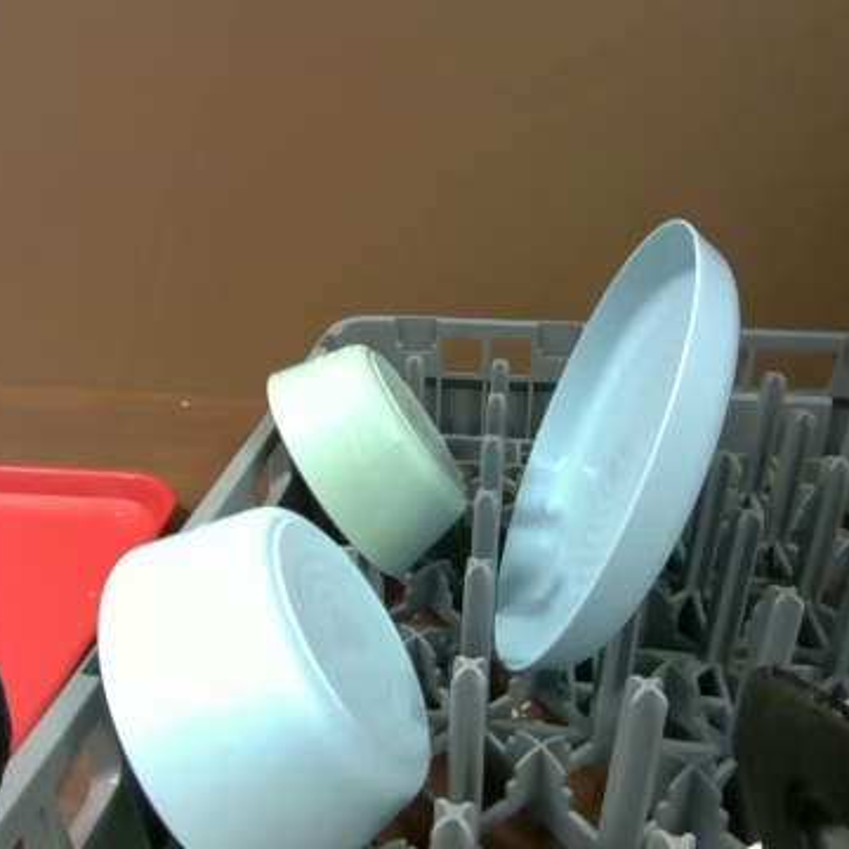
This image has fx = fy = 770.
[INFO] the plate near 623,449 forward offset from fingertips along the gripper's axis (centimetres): 24
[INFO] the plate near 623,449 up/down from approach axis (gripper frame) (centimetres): down: 8
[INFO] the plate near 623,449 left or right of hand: right
